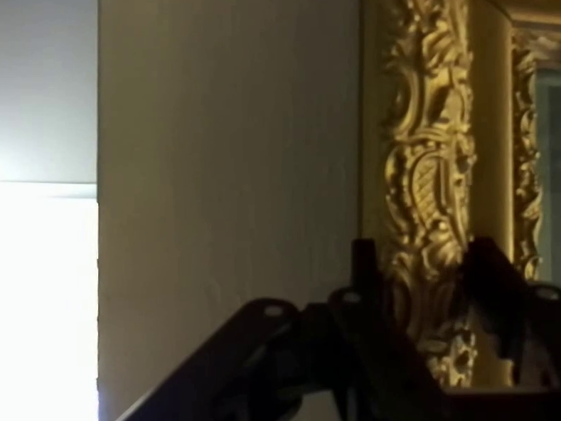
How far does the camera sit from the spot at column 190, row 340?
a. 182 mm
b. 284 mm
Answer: a.
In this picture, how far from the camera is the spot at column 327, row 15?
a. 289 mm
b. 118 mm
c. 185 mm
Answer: c.
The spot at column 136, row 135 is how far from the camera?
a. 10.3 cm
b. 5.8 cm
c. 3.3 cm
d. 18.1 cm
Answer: d.
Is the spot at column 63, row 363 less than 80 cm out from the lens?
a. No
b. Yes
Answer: a.
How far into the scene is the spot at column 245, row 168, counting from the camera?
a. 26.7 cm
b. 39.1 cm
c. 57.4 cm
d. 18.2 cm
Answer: d.
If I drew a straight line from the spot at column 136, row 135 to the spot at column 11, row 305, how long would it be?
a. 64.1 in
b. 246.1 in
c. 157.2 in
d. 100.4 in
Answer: a.
